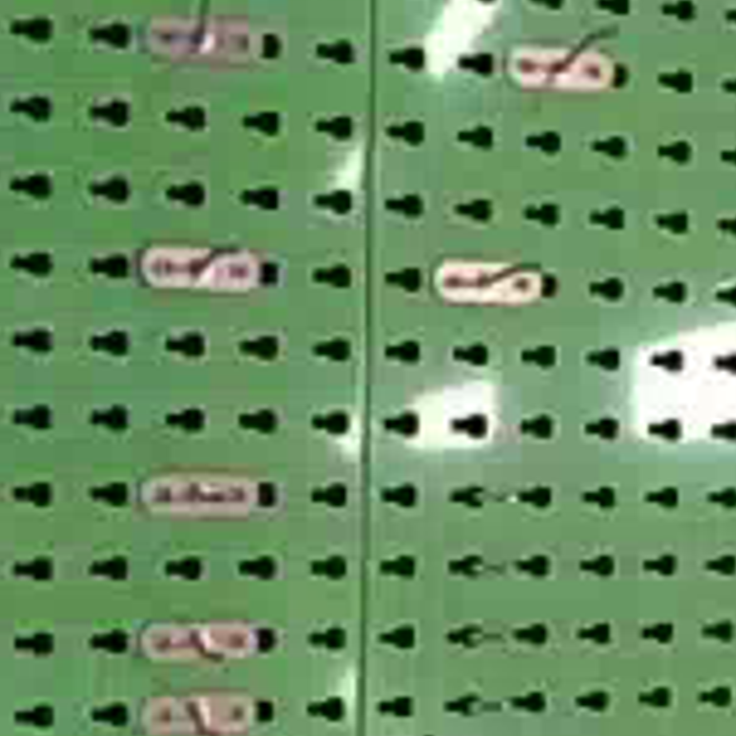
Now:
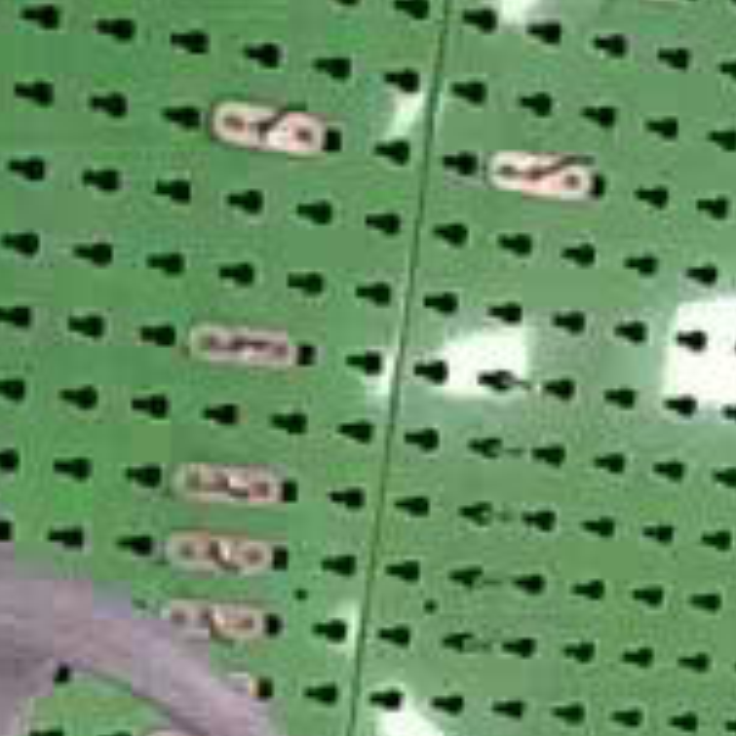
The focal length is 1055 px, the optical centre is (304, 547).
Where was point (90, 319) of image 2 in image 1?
[35, 486]
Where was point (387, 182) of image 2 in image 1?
[331, 308]
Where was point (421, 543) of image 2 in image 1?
[410, 680]
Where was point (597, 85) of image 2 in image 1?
[534, 183]
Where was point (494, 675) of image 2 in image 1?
out of view
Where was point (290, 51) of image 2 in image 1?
[214, 187]
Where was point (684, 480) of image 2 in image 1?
[676, 574]
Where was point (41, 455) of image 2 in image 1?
out of view
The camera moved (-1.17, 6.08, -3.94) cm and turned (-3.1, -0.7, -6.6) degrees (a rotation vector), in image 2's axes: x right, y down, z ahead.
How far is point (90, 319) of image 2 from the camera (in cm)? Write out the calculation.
Match in image 1: (35, 486)
Lens distortion: small
Corrected for the turn = (35, 486) rotated by (3.1, 0.7, 6.6) degrees = (59, 399)
Shift in y = 399 - 319 = 80 px
Pixels from centre = 399 - 547 = -148 px
Depth = (focal length × move down - pixels from centre × move ahead) / shift = (1055 × 6.08 - (-148) × (-3.94)) / 80 = (6414.4 - 583.12) / 80 = 5831.28 / 80 = 72.9 cm
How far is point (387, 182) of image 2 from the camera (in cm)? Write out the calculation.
Match in image 1: (331, 308)
Lens distortion: small
Corrected for the turn = (331, 308) rotated by (3.1, 0.7, 6.6) degrees = (375, 253)
Shift in y = 253 - 182 = 71 px
Pixels from centre = 253 - 547 = -294 px
Depth = (focal length × move down - pixels from centre × move ahead) / shift = (1055 × 6.08 - (-294) × (-3.94)) / 71 = (6414.4 - 1158.36) / 71 = 5256.04 / 71 = 74.0 cm
